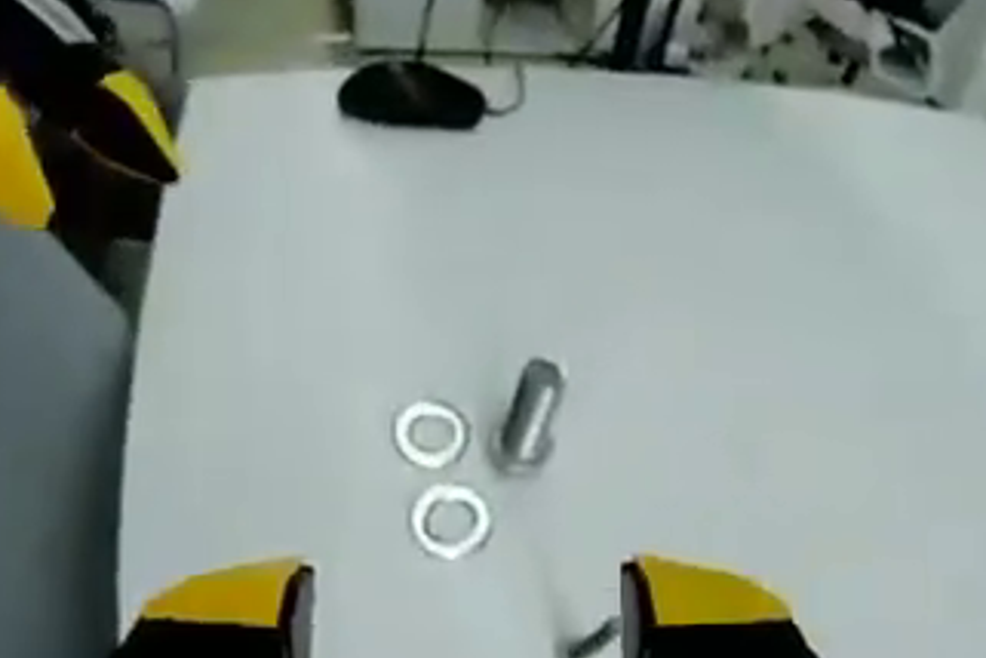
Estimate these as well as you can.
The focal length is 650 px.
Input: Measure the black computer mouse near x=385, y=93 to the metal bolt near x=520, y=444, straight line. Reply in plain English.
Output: Close to 11.7 inches.
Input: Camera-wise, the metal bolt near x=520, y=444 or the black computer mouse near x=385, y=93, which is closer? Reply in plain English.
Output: That's the metal bolt.
